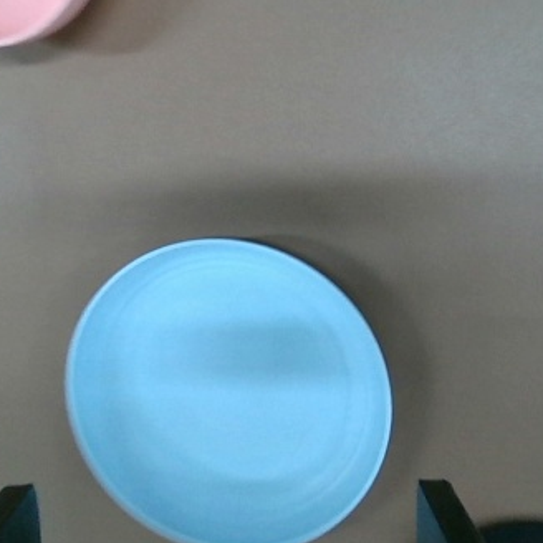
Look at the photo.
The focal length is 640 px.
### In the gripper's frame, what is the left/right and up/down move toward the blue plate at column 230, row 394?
It's 0.5 inches to the left and 2.2 inches down.

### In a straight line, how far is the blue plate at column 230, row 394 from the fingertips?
Distance is 9.8 inches.

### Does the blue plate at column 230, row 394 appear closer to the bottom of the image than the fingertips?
No.

